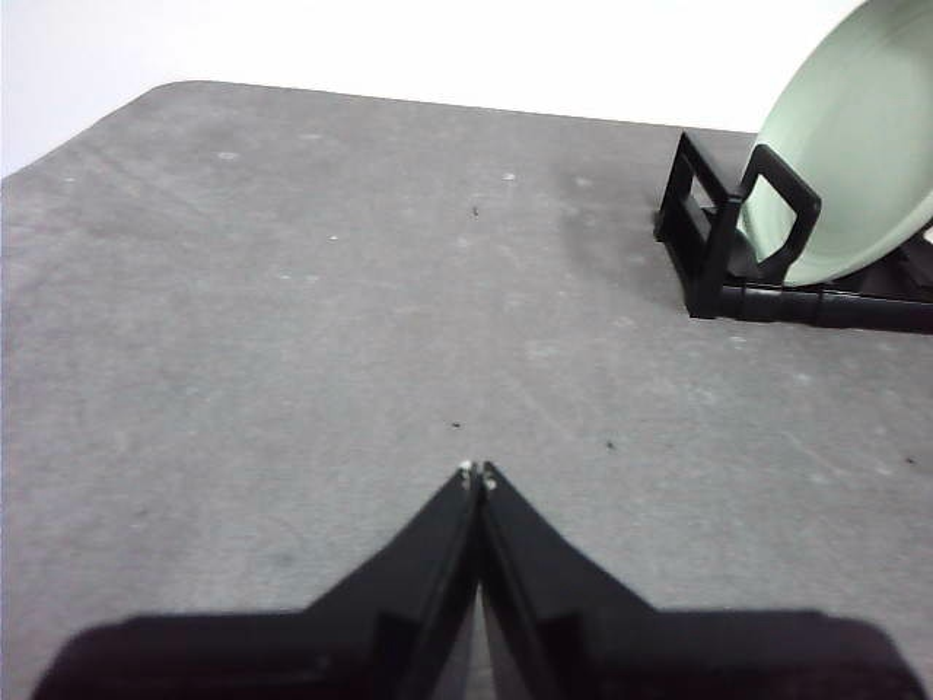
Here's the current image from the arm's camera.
Question: Give me the fingertip distance to the green plate near [855, 162]. Reply in plain English.
Answer: 40.8 cm from the fingertips.

